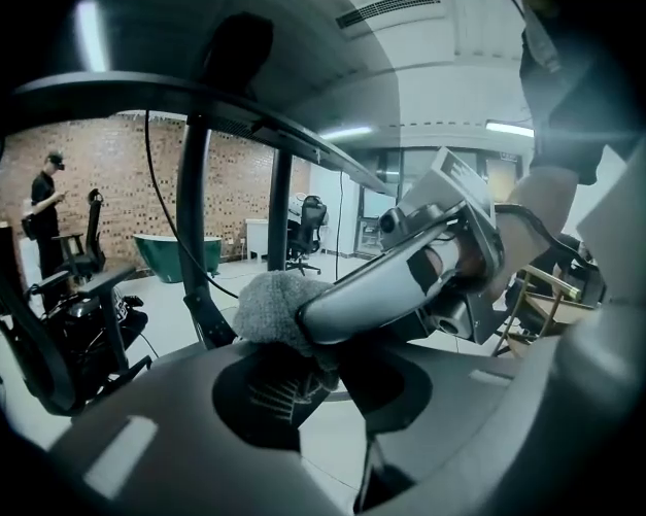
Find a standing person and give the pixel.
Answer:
(43, 201)

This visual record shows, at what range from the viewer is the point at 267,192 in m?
3.01

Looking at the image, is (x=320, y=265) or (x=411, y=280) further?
(x=320, y=265)

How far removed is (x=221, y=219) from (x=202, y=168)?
9.141ft

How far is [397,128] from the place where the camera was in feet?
1.77

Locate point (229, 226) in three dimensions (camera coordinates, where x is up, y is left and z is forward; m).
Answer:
(0.584, 1.718, 2.581)

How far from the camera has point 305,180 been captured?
367.5cm

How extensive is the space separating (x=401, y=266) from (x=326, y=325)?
0.06 metres

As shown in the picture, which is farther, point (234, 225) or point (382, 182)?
point (234, 225)

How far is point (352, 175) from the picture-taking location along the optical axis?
415 millimetres

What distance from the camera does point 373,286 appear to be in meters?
0.10

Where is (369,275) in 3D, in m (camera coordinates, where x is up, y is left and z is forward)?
(-0.012, -0.030, 0.100)

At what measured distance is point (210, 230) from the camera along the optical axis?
233.1 centimetres

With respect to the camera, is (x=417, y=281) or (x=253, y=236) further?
(x=253, y=236)

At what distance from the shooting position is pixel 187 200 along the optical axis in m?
0.21

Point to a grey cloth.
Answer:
[273,305]

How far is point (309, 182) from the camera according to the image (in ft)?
12.40

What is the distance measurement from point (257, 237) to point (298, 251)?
1.03 metres

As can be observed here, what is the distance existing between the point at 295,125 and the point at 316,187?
386.8cm
